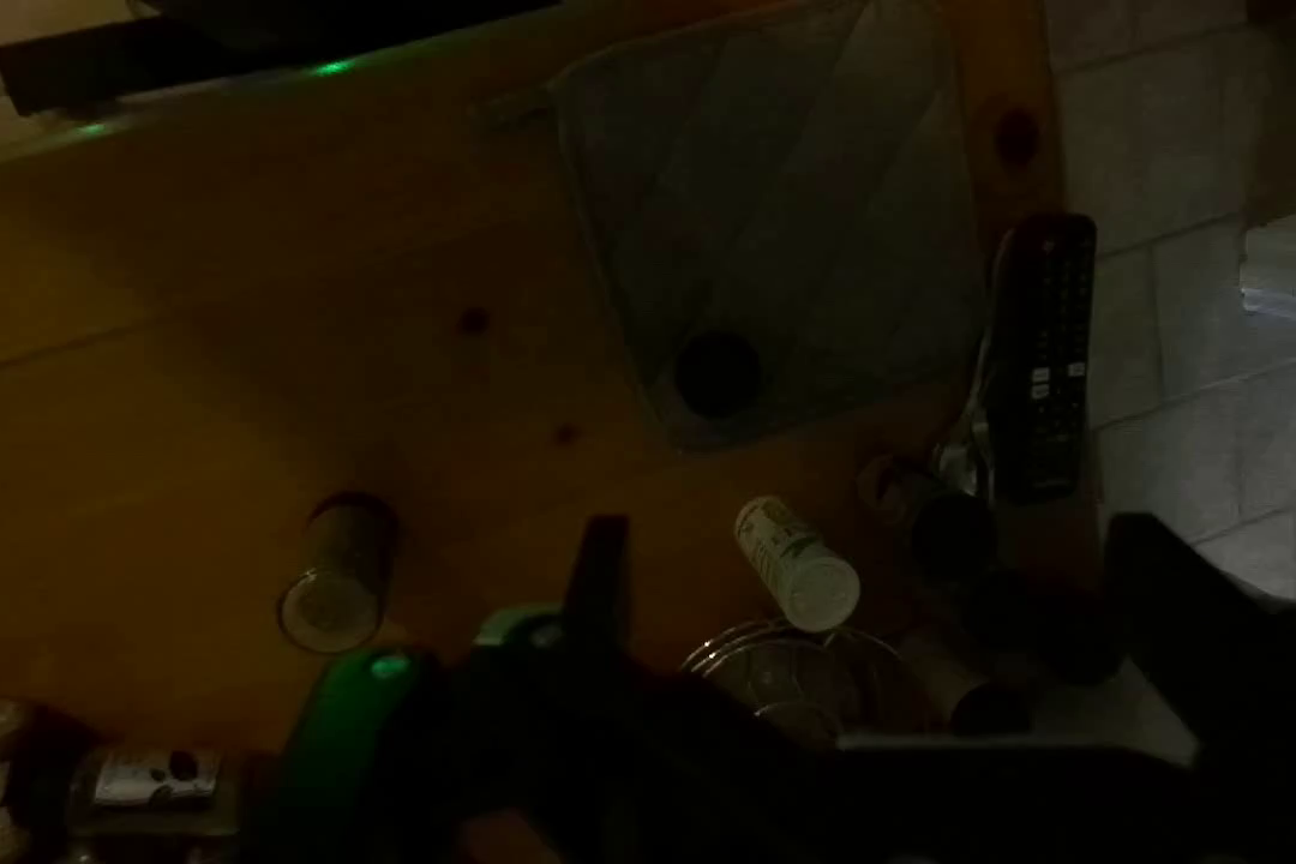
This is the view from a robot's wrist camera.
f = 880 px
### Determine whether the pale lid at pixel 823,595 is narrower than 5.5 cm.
Yep.

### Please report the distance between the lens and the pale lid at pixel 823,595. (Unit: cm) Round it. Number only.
45

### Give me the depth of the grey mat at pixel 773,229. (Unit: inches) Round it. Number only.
18

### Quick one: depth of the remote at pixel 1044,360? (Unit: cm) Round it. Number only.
53

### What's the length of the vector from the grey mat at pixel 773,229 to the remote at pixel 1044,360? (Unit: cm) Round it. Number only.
19

